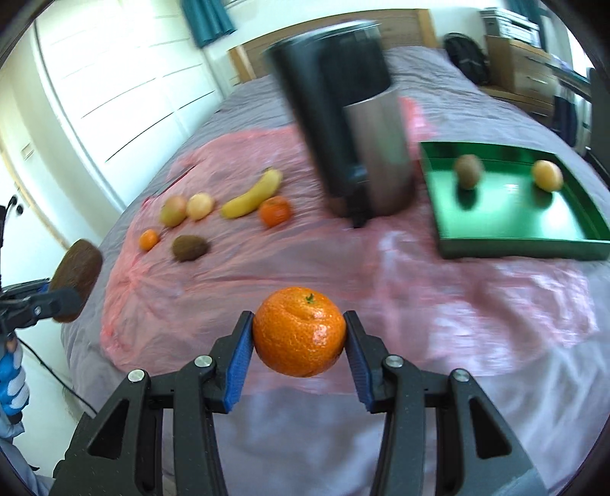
<question>If a card slides sideways across the lens and the kiwi is still visible after the orange mandarin at <299, 331> is hidden, which side did the card come from, right or left?</question>
<answer>left</answer>
<question>To carry something from the orange mandarin at <299, 331> over to the kiwi, which direction in the camera image does the arm travel, left or right?</question>
<answer>right</answer>
<question>A gripper starting at the camera moves straight at a fixed speed. Which of the orange mandarin at <299, 331> or the kiwi takes less time to reach?</question>
<answer>the orange mandarin</answer>
